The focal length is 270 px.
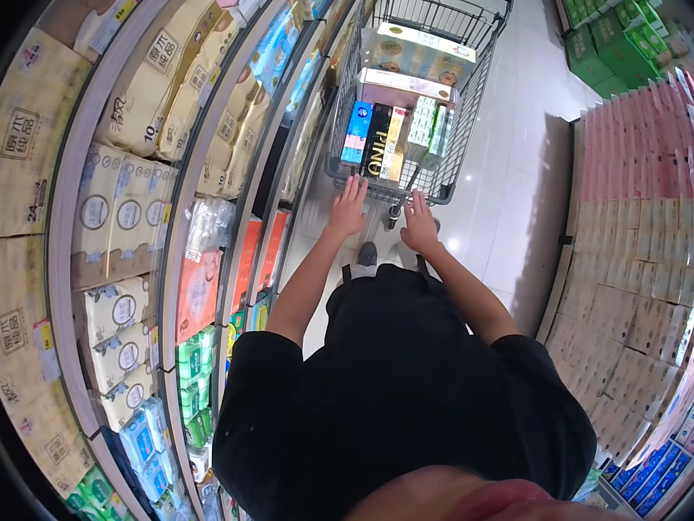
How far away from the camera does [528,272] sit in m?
1.399

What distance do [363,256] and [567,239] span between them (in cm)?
131.4

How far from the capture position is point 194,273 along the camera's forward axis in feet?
2.113

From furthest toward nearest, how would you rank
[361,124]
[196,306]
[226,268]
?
[361,124]
[226,268]
[196,306]

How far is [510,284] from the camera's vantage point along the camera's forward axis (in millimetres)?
1449

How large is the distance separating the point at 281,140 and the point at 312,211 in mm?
509

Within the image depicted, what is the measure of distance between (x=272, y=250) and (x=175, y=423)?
85.0cm

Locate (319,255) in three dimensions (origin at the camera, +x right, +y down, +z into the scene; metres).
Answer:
(-0.055, -0.010, 0.537)

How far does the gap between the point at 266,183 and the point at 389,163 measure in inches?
18.86

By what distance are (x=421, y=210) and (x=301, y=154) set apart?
2.423 ft

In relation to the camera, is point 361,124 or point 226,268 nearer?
point 226,268

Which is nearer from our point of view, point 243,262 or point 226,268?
point 226,268

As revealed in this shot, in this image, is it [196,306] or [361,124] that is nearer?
[196,306]

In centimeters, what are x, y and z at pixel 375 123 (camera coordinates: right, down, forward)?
(9.9, -50.4, 89.3)

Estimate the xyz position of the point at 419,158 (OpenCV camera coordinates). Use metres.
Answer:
(0.253, -0.363, 0.879)

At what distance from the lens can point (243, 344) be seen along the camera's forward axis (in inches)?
13.58

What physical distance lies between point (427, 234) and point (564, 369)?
1.315 meters

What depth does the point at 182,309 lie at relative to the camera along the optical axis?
2.006ft

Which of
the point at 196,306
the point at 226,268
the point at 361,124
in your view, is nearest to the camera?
the point at 196,306

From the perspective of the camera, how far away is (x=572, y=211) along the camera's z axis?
1.228 m

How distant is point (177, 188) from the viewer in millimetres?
443

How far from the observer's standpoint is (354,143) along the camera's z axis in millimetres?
892

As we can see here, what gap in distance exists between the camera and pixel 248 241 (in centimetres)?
93.6
